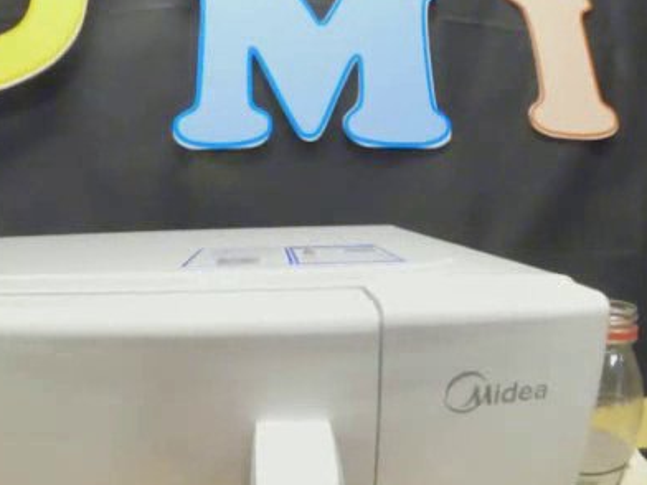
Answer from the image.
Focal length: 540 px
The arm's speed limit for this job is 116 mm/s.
Answer this for the image: pixel (x=288, y=136) closer to the camera than pixel (x=179, y=360)?

no

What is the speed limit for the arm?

The arm's speed limit is 116 mm/s.

distance from camera to the white microwave at (x=30, y=409), in cm?

roughly 13.1 cm

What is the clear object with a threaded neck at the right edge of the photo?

It is a glass jar or bottle.

Is it pixel (x=593, y=261) or pixel (x=50, y=322) that's closer to the camera?

pixel (x=50, y=322)

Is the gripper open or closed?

The gripper can't be clearly seen in this photo, so there's no telling whether it is open or closed.

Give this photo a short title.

Appliance below colorful letters

